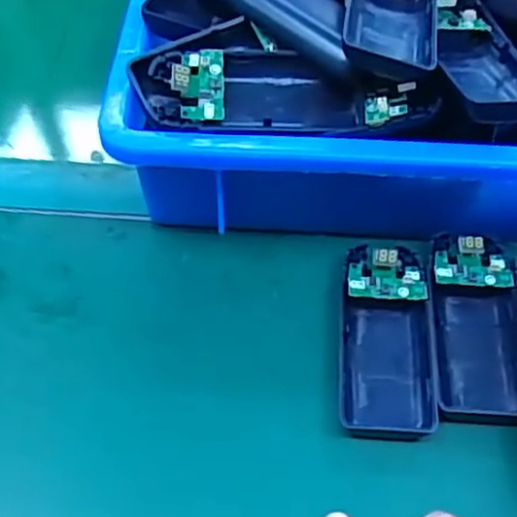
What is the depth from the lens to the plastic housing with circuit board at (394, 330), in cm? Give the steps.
Edges: (385, 246), (395, 438)
Physical size across the view ~ 9.8 cm
Size in the image = sqrt((395 - 385)**2 + (438 - 246)**2) = 192 px
Focal length ~ 700 px
Distance = focal length * physical size / size in the image = 700 * 9.8 / 192 = 35.7 cm
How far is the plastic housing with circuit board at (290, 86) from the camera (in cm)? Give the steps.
Edges: (135, 88), (440, 99)
Physical size across the view ~ 15.1 cm
Size in the image = sqrt((440 - 135)**2 + (99 - 88)**2) = 305 px
Distance = focal length * physical size / size in the image = 700 * 15.1 / 305 = 34.7 cm
